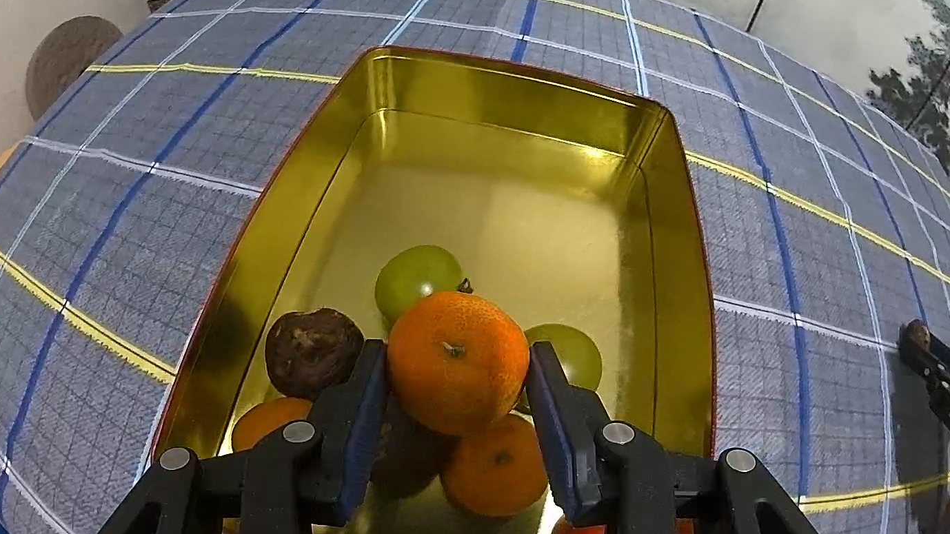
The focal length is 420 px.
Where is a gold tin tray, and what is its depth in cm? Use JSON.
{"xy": [556, 183], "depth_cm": 23.3}
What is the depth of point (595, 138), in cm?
24.1
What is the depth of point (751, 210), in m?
0.236
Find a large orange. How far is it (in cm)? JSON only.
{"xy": [460, 357], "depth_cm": 10.1}
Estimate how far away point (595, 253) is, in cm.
20.9
